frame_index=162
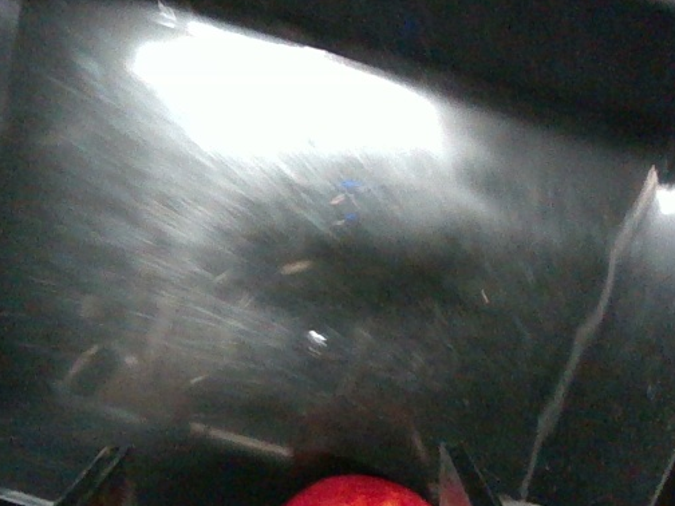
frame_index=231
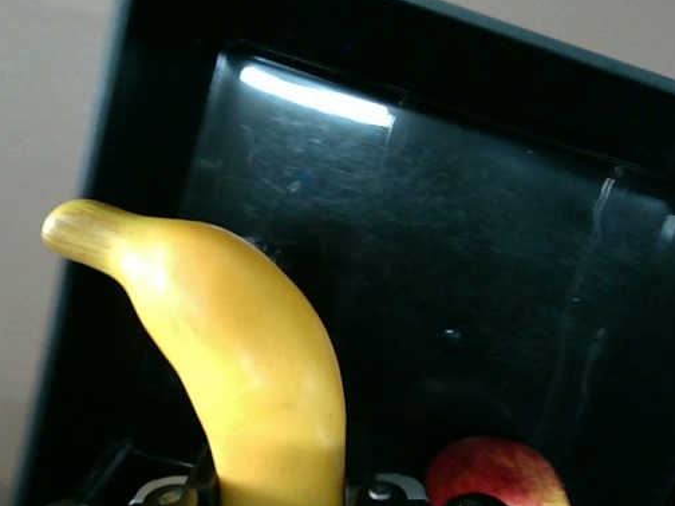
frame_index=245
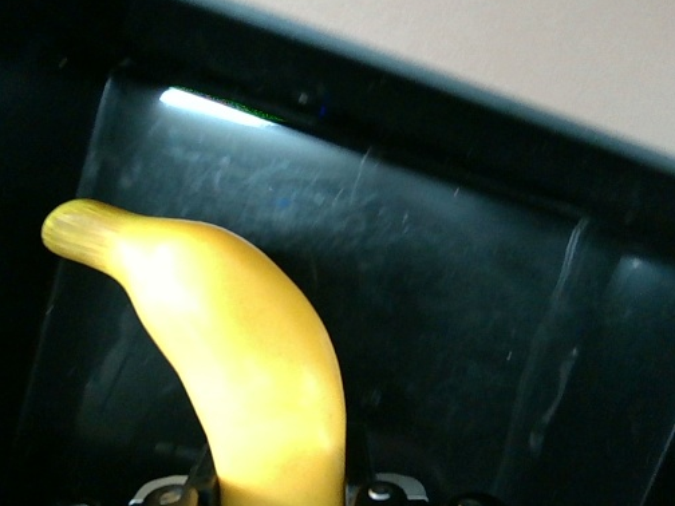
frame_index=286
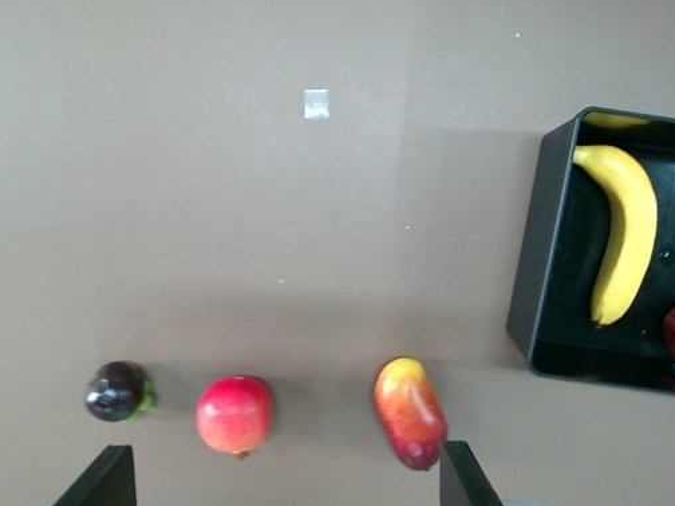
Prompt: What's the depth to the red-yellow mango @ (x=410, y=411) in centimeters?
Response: 52.4

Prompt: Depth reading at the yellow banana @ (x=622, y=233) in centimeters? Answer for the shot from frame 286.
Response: 52.6

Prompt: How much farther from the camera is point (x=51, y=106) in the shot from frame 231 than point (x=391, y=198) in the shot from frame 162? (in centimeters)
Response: 4.3

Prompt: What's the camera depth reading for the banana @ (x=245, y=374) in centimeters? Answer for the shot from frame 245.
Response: 12.9

